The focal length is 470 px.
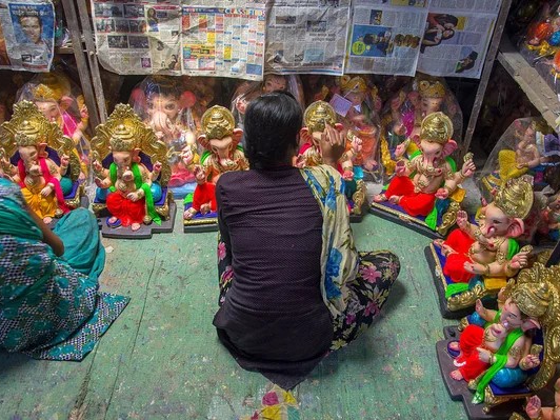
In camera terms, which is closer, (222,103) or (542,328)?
(542,328)

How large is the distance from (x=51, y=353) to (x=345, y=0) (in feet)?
9.53

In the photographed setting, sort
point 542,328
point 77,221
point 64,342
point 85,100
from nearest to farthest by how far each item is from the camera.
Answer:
point 542,328
point 64,342
point 77,221
point 85,100

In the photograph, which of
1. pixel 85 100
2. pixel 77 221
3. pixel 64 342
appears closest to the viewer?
pixel 64 342

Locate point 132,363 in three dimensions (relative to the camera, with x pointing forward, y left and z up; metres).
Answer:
(2.50, 0.79, -0.82)

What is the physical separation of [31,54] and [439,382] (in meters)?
3.46

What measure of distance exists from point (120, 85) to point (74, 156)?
3.38ft

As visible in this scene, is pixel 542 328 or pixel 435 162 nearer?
pixel 542 328

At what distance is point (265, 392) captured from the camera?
2388 millimetres

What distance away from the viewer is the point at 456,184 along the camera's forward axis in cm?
323

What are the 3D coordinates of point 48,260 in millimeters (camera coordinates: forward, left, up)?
(2152, 1062, -232)

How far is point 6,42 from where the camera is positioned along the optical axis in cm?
335

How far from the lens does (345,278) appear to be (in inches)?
84.0

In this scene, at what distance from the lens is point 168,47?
346 centimetres

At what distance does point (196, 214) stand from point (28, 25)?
1767 mm

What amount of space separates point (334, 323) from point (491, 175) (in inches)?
78.8

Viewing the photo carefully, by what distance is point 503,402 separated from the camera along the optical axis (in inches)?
89.7

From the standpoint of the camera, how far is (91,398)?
235 centimetres

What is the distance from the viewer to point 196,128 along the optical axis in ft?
12.6

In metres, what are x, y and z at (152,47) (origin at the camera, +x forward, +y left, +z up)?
(3.45, 0.94, 1.19)

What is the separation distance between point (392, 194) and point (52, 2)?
2786 mm

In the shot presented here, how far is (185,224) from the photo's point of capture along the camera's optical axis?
10.9ft
